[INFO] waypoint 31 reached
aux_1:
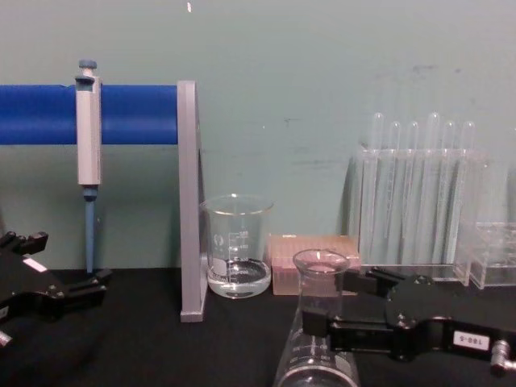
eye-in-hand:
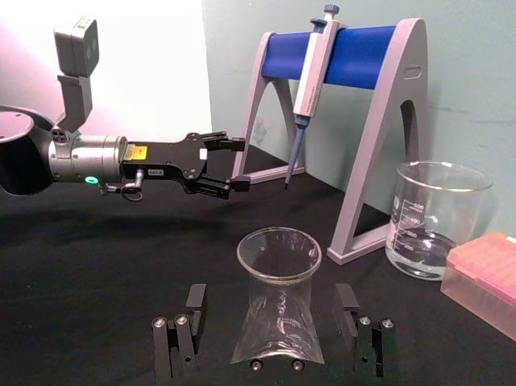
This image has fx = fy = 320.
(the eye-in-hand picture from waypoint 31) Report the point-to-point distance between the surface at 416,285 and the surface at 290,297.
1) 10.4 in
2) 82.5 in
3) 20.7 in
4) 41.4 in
1
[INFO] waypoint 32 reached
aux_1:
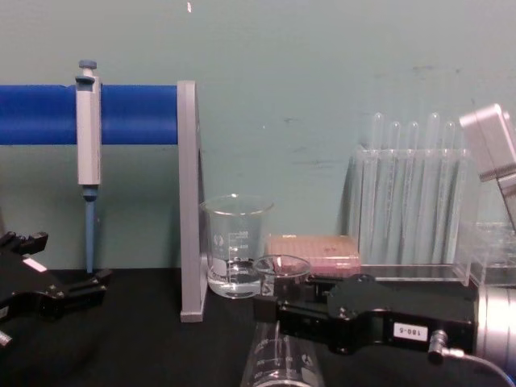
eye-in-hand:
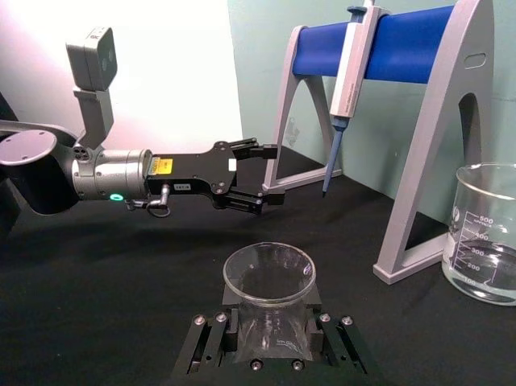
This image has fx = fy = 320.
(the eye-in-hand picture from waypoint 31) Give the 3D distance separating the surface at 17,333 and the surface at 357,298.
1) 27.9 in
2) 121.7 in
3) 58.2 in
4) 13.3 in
4
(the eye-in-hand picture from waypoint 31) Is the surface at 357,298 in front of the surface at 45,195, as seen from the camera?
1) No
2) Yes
2
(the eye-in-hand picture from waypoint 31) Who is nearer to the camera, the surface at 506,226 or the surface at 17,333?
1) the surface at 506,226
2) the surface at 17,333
2
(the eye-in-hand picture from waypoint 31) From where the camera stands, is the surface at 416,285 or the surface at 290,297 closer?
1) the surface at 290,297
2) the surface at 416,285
1
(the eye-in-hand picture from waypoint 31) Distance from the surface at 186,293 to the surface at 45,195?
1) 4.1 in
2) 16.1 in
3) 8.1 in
2
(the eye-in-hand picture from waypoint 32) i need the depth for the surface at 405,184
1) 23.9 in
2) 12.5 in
2
